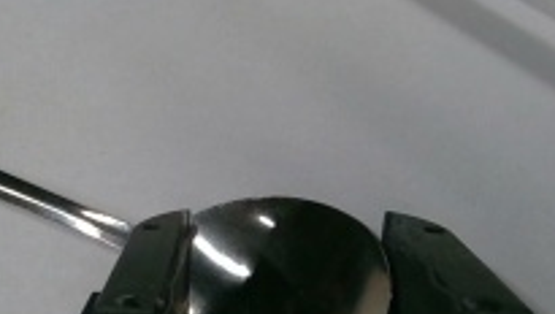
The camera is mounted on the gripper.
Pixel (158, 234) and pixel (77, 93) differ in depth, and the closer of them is pixel (158, 234).
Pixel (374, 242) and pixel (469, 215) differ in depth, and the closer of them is pixel (374, 242).
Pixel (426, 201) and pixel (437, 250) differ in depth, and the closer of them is pixel (437, 250).
